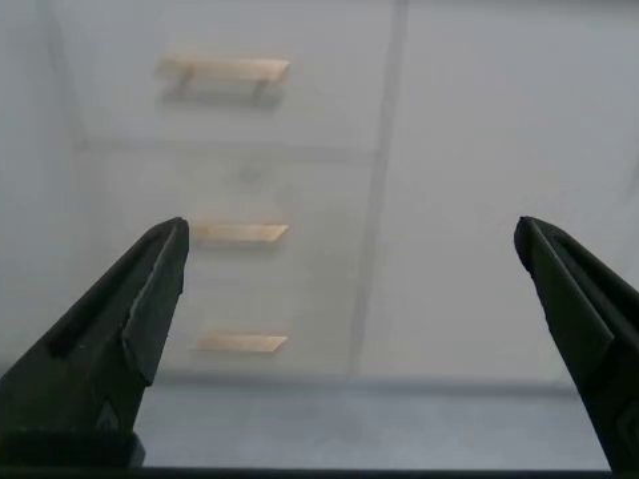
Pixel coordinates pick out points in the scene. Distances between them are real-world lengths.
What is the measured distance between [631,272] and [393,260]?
0.411m

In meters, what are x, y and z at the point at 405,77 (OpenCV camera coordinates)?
(0.107, -0.202, 0.537)

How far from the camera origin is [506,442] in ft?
2.679

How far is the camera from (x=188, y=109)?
1.821ft

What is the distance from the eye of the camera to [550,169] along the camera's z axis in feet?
2.000

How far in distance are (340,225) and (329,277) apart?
0.099 metres

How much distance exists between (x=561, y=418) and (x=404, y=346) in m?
0.373

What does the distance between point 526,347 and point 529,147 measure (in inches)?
16.36

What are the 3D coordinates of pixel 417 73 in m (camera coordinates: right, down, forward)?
(0.122, -0.206, 0.535)

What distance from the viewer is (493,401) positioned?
88.7cm

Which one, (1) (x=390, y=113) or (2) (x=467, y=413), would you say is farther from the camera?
(2) (x=467, y=413)

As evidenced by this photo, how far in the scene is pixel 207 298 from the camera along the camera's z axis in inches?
28.71

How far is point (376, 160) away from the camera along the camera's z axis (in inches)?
23.54

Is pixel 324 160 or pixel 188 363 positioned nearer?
pixel 324 160

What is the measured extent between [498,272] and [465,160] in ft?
0.717

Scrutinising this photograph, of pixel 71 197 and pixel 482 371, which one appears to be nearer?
pixel 71 197

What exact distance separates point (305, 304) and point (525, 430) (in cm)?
51.3

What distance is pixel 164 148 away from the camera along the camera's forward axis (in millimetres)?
582

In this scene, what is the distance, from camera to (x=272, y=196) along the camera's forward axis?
2.049ft

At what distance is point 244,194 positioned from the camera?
0.622m

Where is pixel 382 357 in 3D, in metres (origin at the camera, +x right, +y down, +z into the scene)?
(0.119, 0.223, 0.815)
